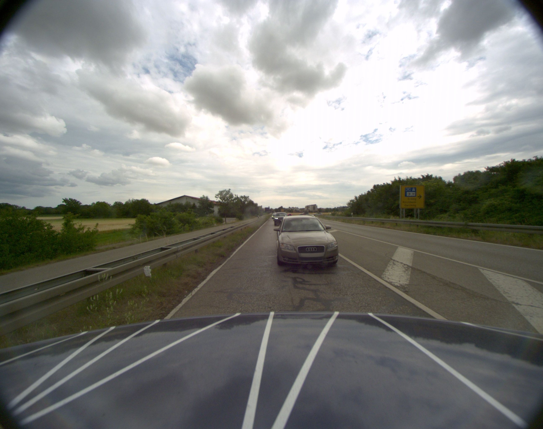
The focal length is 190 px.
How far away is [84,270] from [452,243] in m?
14.7

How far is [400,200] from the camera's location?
16281 mm

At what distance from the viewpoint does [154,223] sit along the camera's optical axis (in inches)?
603

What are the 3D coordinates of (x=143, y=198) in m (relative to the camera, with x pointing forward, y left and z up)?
(72.72, 49.22, 6.77)

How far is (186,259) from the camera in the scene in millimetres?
5407

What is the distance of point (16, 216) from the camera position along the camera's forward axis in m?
7.28

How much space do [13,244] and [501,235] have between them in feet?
63.0

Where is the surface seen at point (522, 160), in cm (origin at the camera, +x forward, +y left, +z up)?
(2068, -2708, 611)

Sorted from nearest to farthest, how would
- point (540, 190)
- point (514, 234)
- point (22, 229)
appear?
point (22, 229) < point (514, 234) < point (540, 190)

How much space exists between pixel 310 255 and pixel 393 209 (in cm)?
2868

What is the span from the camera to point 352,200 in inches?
1692

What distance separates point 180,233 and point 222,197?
19.0 metres

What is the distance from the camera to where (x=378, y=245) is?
889 centimetres

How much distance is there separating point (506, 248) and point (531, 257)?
1.70 m

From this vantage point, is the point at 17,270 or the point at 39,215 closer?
the point at 17,270

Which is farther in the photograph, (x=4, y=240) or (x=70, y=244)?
(x=70, y=244)

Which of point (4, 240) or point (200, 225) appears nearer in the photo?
point (4, 240)

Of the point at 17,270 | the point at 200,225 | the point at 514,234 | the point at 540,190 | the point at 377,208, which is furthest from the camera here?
the point at 377,208

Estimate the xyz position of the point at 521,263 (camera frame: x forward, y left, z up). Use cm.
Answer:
(546, -712, -134)

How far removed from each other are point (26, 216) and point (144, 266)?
6.88m

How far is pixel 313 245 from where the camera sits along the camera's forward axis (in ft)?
16.8

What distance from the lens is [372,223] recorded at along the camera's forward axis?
19.3 meters

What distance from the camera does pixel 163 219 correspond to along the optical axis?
16.5 m
